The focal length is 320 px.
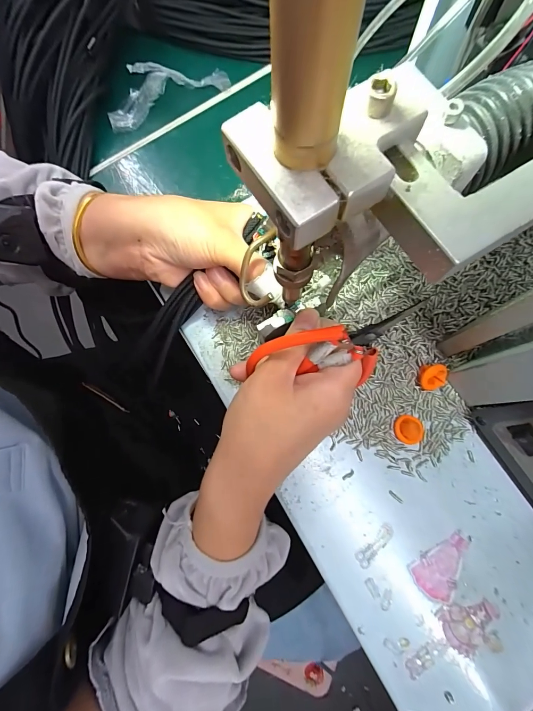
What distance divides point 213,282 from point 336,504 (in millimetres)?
174

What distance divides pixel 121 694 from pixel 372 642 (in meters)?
0.155

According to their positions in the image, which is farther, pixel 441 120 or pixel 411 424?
pixel 411 424

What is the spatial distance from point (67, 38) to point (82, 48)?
0.012m

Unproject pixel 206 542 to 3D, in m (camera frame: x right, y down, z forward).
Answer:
(-0.034, 0.105, 0.177)

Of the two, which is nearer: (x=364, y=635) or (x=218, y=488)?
(x=218, y=488)

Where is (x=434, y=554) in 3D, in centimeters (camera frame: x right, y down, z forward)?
(11.1, 13.2, 20.9)

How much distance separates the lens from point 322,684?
63.9 centimetres

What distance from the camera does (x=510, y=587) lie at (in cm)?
20.2

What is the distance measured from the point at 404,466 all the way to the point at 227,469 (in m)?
0.129

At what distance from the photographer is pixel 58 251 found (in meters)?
0.212

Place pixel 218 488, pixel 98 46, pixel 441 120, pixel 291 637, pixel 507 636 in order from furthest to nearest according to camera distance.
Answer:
pixel 291 637 → pixel 98 46 → pixel 507 636 → pixel 218 488 → pixel 441 120

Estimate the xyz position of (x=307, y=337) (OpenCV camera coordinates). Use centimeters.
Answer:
(2.1, -0.9, 16.3)

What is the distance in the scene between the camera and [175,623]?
0.611ft

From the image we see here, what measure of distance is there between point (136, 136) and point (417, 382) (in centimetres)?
34.5

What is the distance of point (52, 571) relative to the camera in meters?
0.189

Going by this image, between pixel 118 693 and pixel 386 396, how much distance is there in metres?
0.252

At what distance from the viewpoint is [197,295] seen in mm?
225

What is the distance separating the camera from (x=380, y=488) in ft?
0.719

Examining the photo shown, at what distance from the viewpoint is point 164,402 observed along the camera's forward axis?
1.356 feet

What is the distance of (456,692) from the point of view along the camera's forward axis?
0.190 meters

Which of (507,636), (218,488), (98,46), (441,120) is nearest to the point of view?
(441,120)

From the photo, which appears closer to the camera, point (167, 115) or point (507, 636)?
point (507, 636)
